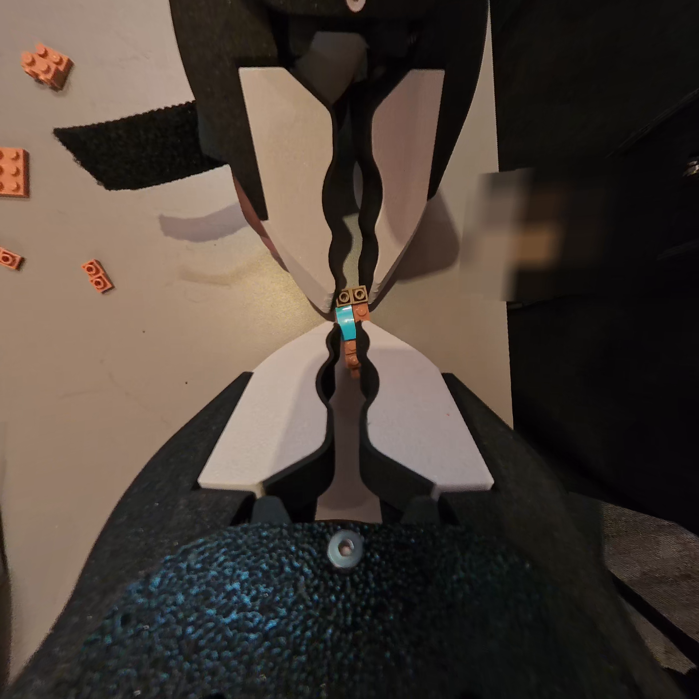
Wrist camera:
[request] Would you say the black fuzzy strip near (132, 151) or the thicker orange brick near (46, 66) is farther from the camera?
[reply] the thicker orange brick
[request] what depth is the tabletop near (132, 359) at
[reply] roughly 16.4 centimetres
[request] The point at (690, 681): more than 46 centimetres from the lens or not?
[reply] no
